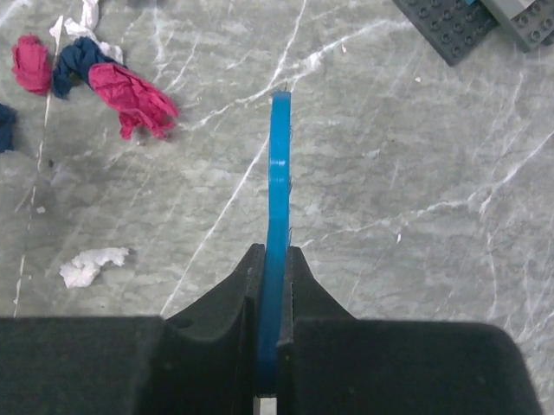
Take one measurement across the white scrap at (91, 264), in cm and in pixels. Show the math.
Real size ≈ 5.6 cm
Opposite edges: (64, 281), (119, 248)
Apparent size = sqrt((119 - 64)^2 + (281 - 248)^2) = 64 px
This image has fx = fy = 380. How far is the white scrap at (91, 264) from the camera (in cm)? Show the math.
Depth = focal length * real size / apparent size = 380 * 5.6 / 64 = 33.2 cm
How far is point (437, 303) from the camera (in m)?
0.363
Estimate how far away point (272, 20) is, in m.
0.349
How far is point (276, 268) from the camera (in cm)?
11.3
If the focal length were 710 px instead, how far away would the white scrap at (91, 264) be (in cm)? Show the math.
Depth = focal length * real size / apparent size = 710 * 5.6 / 64 = 62.1 cm
